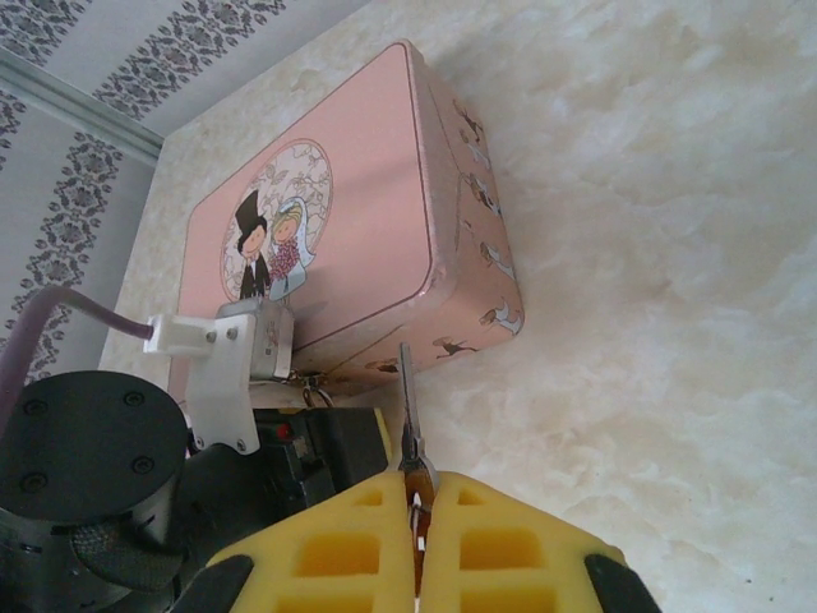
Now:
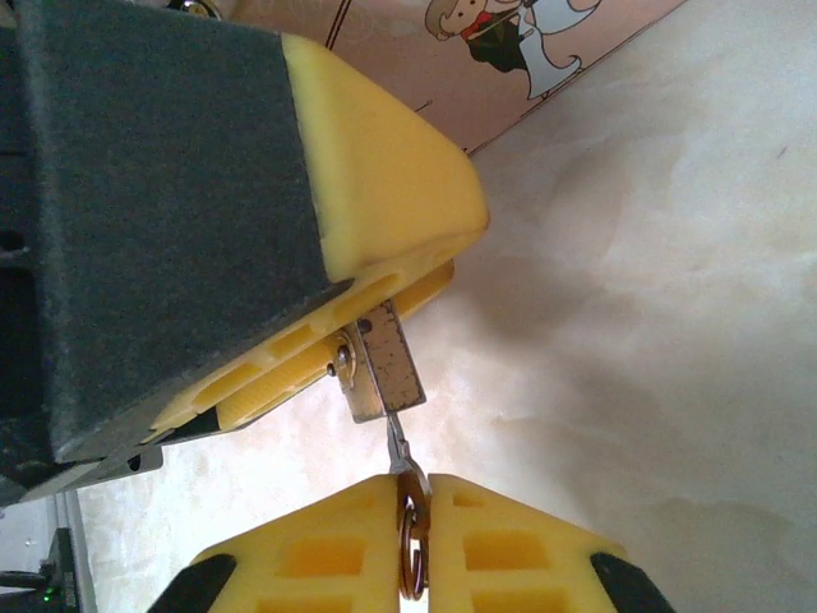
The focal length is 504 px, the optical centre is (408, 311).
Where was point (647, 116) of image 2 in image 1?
[492, 382]
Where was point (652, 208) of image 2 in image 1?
[500, 417]
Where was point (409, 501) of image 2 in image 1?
on the gripper
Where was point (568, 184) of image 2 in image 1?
[468, 407]
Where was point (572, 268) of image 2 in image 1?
[476, 441]
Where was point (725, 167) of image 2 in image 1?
[519, 403]
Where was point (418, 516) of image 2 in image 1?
on the gripper
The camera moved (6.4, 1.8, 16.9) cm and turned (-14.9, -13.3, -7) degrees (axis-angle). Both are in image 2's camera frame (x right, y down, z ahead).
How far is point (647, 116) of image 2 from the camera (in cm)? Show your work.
Match in image 1: (492, 382)
Lens distortion: small
Without the rotation = (492, 382) rotated by (14.9, 13.3, 7) degrees = (617, 268)
Disparity in y = 268 - 116 = 152 px
Pixels from centre = 268 - 311 = -43 px
Depth = (focal length * move down - pixels from centre * move ahead) / disparity = (504 * 1.8 - (-43) * 16.9) / 152 = (907.2 - (-726.7)) / 152 = 1633.9 / 152 = 10.7 cm
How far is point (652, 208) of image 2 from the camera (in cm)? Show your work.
Match in image 1: (500, 417)
Lens distortion: small
Without the rotation = (500, 417) rotated by (14.9, 13.3, 7) degrees = (619, 305)
Disparity in y = 305 - 208 = 97 px
Pixels from centre = 305 - 311 = -6 px
Depth = (focal length * move down - pixels from centre * move ahead) / disparity = (504 * 1.8 - (-6) * 16.9) / 97 = (907.2 - (-101.4)) / 97 = 1008.6 / 97 = 10.4 cm
